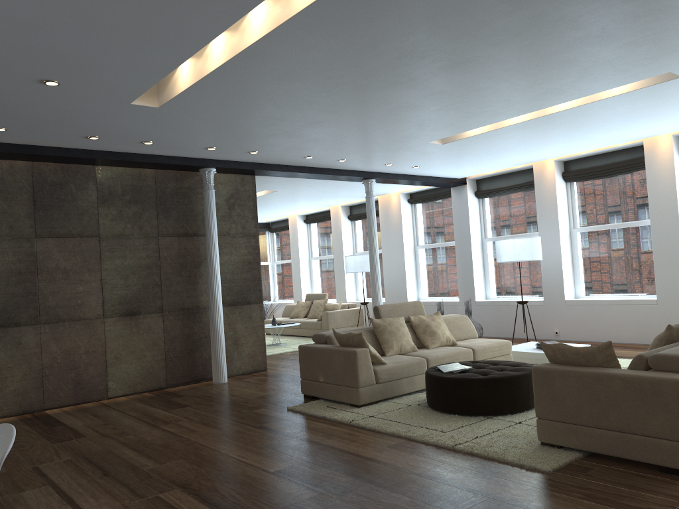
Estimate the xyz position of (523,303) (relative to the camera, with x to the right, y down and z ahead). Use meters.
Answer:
(2.88, 0.77, 9.22)

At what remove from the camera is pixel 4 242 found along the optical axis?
6641mm

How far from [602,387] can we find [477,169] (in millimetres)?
6827

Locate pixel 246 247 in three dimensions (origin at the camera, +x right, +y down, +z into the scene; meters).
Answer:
(-1.36, -0.10, 8.59)

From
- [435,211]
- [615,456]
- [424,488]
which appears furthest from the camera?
[435,211]

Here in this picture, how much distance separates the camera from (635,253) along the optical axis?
29.9 feet

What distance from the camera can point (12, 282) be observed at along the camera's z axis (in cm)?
667

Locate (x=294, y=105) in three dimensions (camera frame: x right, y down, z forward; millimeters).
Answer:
(-438, -1437, 5676)

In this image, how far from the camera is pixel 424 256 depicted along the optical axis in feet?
41.1

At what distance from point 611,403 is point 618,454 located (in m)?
0.32

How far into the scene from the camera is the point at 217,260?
7.96m

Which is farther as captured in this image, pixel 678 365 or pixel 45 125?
pixel 45 125

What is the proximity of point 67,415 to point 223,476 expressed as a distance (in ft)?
10.6

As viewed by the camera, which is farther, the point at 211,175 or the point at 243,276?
the point at 243,276

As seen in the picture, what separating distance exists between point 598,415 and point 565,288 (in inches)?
244

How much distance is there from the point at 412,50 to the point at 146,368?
5.27 meters

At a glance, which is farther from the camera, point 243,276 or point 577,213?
point 577,213

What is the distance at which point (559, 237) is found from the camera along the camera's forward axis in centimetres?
973

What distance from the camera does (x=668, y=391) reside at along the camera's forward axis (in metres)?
3.52

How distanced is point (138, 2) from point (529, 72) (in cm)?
333

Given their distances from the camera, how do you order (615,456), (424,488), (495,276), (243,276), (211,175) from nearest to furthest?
(424,488)
(615,456)
(211,175)
(243,276)
(495,276)

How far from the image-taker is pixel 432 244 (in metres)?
12.3

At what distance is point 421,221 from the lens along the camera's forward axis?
1262 cm
